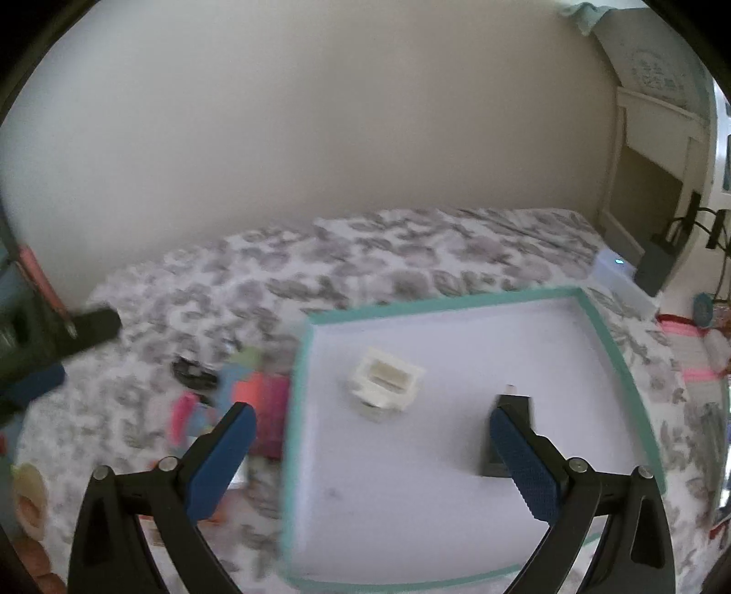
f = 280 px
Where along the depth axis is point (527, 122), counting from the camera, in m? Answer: 0.332
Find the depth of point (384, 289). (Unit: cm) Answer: 31.5
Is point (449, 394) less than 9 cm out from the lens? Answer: no
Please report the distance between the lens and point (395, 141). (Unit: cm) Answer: 39.2
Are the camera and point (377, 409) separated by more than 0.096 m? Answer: yes
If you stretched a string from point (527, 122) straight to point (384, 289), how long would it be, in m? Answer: 0.392
